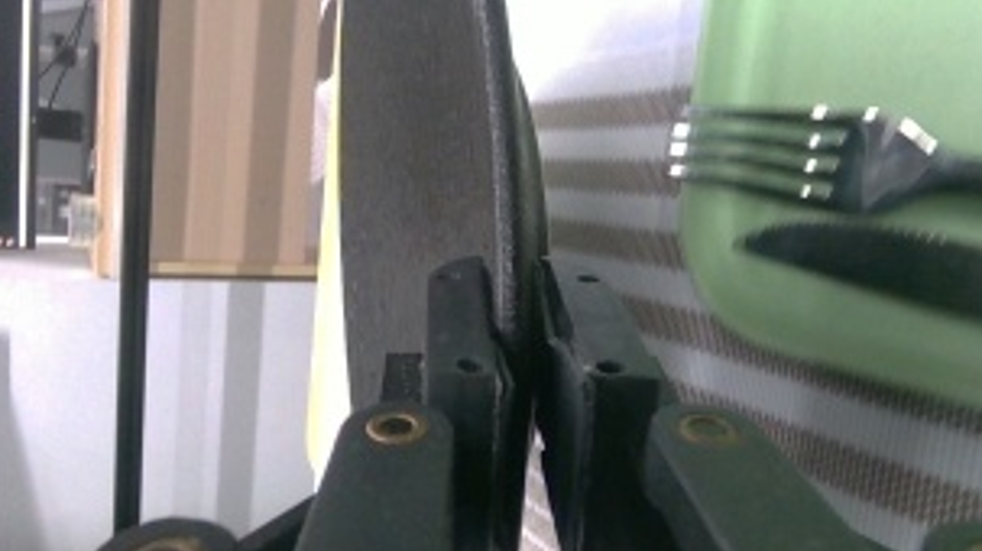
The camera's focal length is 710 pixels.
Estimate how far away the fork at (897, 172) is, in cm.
16.1
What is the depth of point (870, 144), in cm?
16.4
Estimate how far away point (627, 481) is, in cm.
7.7
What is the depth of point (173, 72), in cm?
141.6
